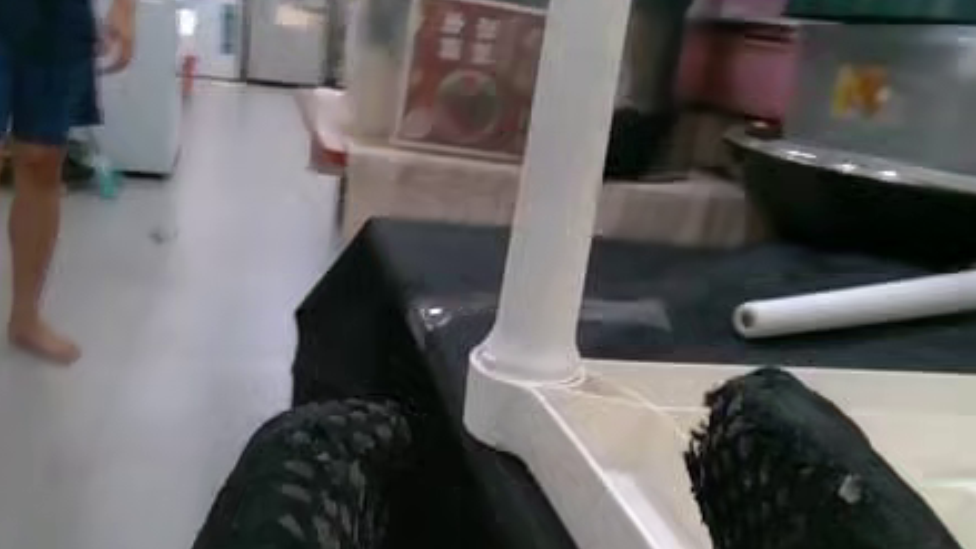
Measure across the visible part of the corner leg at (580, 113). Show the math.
Real span ~ 3.2 cm
Endpoints: (531, 106), (611, 118)
Span in the image = sqrt((611 - 531)**2 + (118 - 106)**2) = 81 px
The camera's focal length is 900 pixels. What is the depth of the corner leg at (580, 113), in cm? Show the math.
Distance = focal length * real span / span in the image = 900 * 3.2 / 81 = 35.6 cm
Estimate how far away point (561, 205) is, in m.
0.368
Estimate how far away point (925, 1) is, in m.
0.878
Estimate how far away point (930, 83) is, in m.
0.891
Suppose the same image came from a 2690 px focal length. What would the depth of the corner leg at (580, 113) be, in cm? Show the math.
Distance = focal length * real span / span in the image = 2690 * 3.2 / 81 = 106.3 cm
